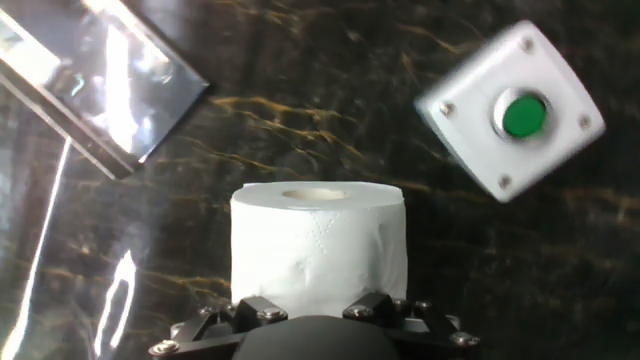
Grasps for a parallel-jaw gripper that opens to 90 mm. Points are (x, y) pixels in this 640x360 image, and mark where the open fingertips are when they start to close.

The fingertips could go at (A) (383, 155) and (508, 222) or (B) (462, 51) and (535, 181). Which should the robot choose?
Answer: B

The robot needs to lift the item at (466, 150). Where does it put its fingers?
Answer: [[442, 161], [571, 62]]

